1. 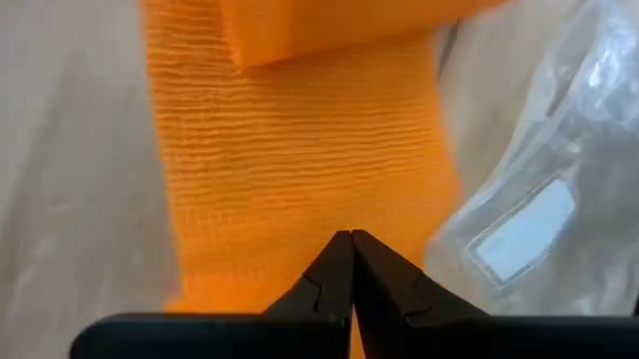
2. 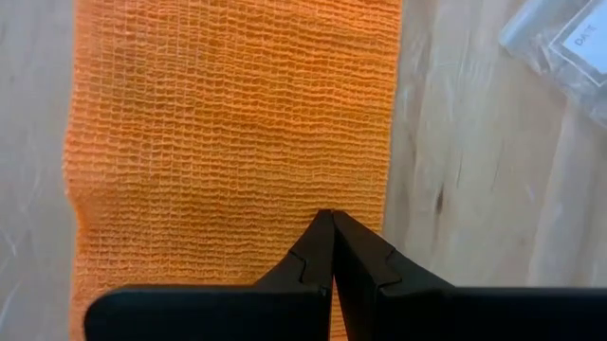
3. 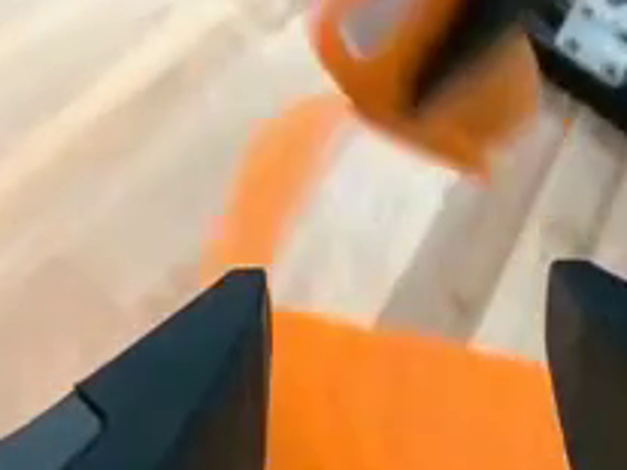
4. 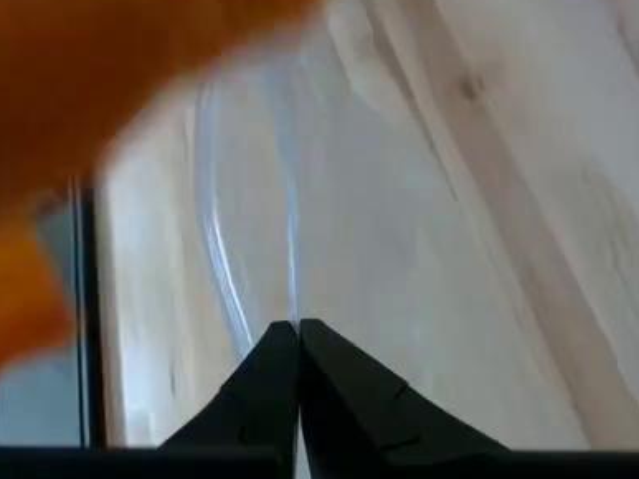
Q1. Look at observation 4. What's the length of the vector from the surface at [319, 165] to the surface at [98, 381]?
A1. 11.9in

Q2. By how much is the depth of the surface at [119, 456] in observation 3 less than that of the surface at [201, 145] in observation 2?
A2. 1.4in

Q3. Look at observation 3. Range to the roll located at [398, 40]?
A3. 8.6in

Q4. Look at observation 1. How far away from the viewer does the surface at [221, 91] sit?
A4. 4.0in

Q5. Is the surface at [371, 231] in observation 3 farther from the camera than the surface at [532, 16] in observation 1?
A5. Yes

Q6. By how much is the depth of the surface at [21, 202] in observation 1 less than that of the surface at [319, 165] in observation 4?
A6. 14.8in

